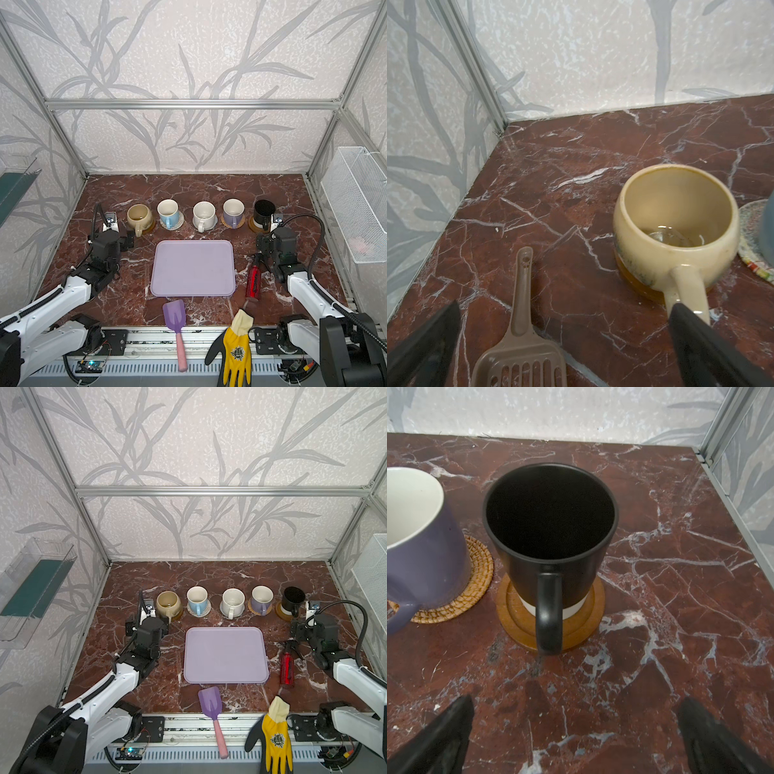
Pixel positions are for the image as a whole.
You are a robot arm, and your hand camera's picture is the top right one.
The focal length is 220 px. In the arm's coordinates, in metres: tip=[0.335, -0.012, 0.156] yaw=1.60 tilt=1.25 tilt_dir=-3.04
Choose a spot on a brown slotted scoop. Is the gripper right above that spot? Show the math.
Brown slotted scoop: pixel (519, 352)
Going straight down, the gripper lands at: (599, 372)
Gap right in the image ≈ -0.072 m
Gap up in the image ≈ 0.016 m
Image right, in the arm's axes = (cos(yaw), sin(yaw)) = (cos(1.60), sin(1.60)) = (-0.029, 1.000)
Image up, in the arm's axes = (-sin(yaw), cos(yaw)) = (-1.000, -0.029)
Move = gap right × image right + gap up × image up = -0.072 × (-0.029, 1.000) + 0.016 × (-1.000, -0.029) = (-0.014, -0.072) m
Goal = tip + move = (0.335, -0.012) + (-0.014, -0.072) = (0.321, -0.084) m
Length of the move = √((-0.014)² + (-0.072)²) = 0.073 m
Lined up (within 0.02 m)? 0.073 ≥ 0.02, so no
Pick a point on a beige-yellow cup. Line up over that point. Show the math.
Beige-yellow cup: pixel (674, 214)
Going straight down, the gripper lands at: (599, 372)
Gap right in the image ≈ 0.099 m
Gap up in the image ≈ 0.116 m
Image right, in the arm's axes = (cos(yaw), sin(yaw)) = (cos(1.60), sin(1.60)) = (-0.029, 1.000)
Image up, in the arm's axes = (-sin(yaw), cos(yaw)) = (-1.000, -0.029)
Move = gap right × image right + gap up × image up = 0.099 × (-0.029, 1.000) + 0.116 × (-1.000, -0.029) = (-0.119, 0.096) m
Goal = tip + move = (0.335, -0.012) + (-0.119, 0.096) = (0.216, 0.084) m
Length of the move = √((-0.119)² + 0.096²) = 0.153 m
Lined up before moving (within 0.02 m)? 0.153 ≥ 0.02, so no
